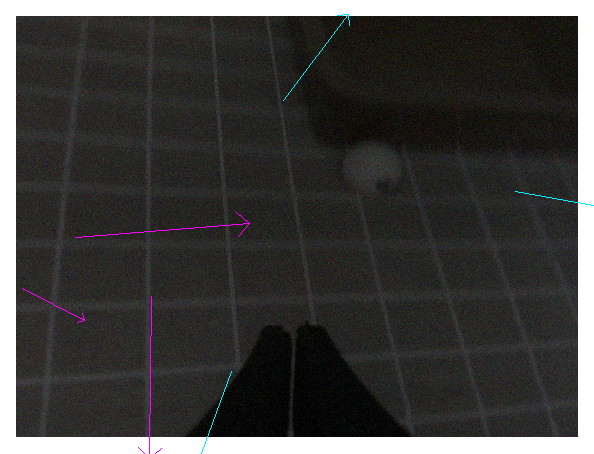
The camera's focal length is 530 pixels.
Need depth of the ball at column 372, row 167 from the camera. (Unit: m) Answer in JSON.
{"estimate_m": 0.36}
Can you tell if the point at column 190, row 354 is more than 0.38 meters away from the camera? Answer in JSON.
{"estimate": false}
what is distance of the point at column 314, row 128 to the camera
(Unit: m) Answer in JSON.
{"estimate_m": 0.37}
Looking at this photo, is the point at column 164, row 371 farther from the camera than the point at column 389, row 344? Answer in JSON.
{"estimate": false}
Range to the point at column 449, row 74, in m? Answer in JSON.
{"estimate_m": 0.47}
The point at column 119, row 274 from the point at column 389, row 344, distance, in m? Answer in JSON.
{"estimate_m": 0.16}
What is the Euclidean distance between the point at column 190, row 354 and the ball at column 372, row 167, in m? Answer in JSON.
{"estimate_m": 0.18}
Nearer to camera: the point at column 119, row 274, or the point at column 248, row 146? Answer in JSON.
{"estimate": "point at column 119, row 274"}
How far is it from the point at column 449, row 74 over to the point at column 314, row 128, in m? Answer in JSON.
{"estimate_m": 0.16}
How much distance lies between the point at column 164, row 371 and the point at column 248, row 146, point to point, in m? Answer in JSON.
{"estimate_m": 0.16}
